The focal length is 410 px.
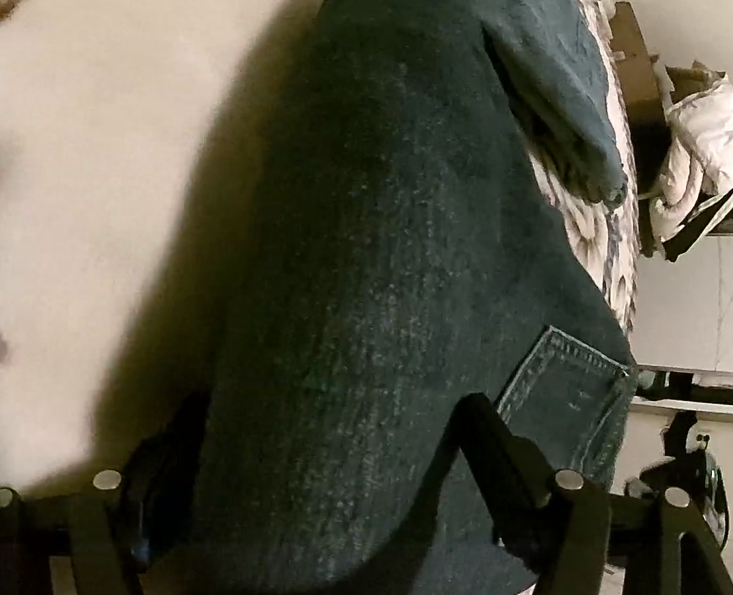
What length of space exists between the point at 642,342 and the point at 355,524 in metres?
2.584

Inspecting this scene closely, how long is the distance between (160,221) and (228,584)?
7.2 centimetres

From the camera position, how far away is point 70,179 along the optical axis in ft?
0.187

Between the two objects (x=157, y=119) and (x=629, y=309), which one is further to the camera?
(x=629, y=309)

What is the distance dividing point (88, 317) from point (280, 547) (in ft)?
0.186

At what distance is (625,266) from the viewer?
428 millimetres

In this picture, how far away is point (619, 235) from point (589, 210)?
5.79 inches

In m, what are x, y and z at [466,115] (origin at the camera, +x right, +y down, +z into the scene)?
(0.025, -0.044, 0.089)

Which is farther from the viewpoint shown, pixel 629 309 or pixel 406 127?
pixel 629 309

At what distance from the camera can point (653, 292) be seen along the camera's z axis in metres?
2.019

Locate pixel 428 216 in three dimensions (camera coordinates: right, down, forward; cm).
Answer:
(1.2, -1.6, 7.6)

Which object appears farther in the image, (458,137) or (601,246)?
(601,246)

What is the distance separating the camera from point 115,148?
0.206 ft

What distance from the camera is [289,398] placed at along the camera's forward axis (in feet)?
0.211

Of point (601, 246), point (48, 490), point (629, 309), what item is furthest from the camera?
point (629, 309)

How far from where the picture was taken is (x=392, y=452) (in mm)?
75

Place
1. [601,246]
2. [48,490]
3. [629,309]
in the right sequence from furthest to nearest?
[629,309], [601,246], [48,490]

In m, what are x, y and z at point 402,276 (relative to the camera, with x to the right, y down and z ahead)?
(0.007, -0.004, 0.073)

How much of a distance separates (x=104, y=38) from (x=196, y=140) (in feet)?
0.103

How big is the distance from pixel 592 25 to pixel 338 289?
71.9cm

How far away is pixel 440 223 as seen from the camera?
7.9 centimetres

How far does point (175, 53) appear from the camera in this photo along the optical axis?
67mm

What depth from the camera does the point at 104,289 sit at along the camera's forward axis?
67mm
